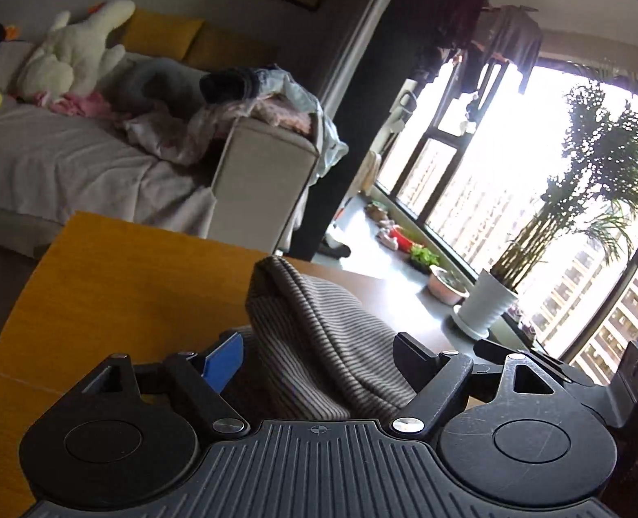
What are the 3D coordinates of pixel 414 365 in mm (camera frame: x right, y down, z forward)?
(42, 47, 124)

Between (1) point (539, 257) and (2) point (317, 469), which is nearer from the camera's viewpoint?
(2) point (317, 469)

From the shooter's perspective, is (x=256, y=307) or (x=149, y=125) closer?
(x=256, y=307)

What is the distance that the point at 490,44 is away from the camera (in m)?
1.495

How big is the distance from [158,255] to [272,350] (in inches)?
8.34

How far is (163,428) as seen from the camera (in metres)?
0.053

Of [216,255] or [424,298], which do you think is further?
[424,298]

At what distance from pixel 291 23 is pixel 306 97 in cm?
88.0

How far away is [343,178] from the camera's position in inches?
54.79

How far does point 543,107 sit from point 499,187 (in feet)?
2.813

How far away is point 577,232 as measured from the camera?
1436 mm

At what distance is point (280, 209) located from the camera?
2.692 feet

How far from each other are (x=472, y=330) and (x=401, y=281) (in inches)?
23.97

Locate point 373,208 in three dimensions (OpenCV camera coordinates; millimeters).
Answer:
(600, -556, 3284)

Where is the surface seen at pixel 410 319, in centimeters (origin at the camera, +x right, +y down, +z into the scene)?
(15.2, 9.9, 48.5)

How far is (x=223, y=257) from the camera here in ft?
1.291

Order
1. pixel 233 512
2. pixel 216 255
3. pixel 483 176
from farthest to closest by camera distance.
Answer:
1. pixel 483 176
2. pixel 216 255
3. pixel 233 512

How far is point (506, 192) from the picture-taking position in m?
2.191

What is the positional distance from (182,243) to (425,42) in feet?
4.557

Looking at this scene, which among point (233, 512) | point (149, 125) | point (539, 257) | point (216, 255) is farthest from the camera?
point (539, 257)

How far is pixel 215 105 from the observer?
0.714 m

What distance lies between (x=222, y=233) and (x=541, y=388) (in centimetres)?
82.0

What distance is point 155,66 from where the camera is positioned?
91.7cm
